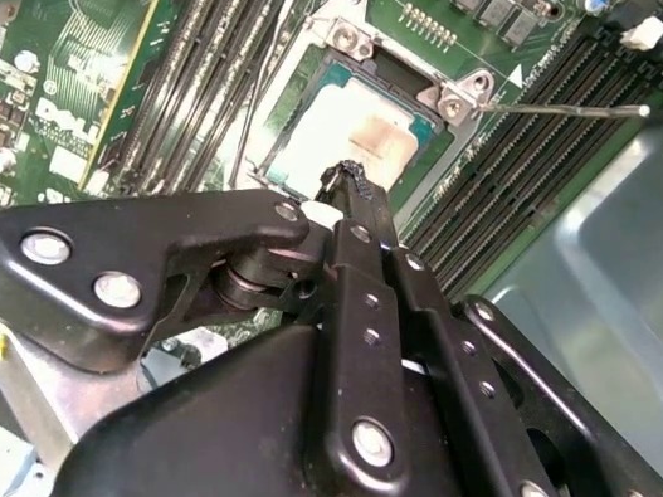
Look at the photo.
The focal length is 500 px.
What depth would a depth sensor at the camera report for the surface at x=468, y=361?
9.4 centimetres
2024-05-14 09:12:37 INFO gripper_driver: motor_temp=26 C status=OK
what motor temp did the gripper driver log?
26 C
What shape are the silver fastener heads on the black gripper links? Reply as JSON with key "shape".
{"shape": "round"}
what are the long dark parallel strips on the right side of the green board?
Memory (RAM) slots
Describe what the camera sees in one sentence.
A black robot gripper is reaching over a green computer motherboard, with its fingertips near a CPU sitting in its socket between banks of memory slots.
